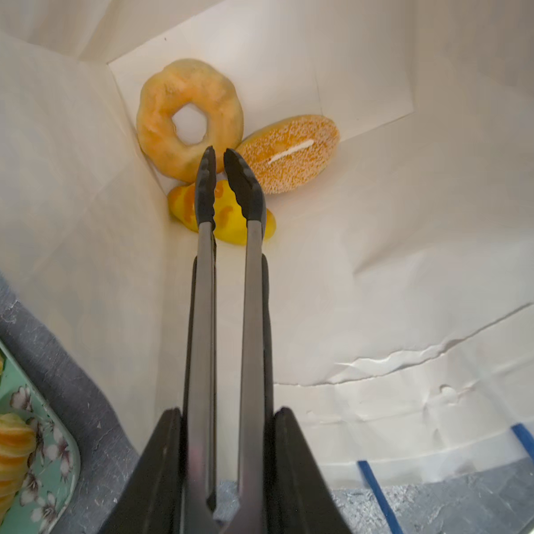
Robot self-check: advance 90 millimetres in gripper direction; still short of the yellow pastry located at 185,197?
Yep

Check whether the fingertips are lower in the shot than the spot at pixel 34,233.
Yep

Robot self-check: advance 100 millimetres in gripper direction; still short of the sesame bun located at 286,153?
Yep

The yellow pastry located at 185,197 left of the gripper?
Yep

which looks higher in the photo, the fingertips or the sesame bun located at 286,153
The sesame bun located at 286,153

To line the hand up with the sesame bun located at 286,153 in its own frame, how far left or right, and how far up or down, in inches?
Right 2.2 inches / up 1.9 inches

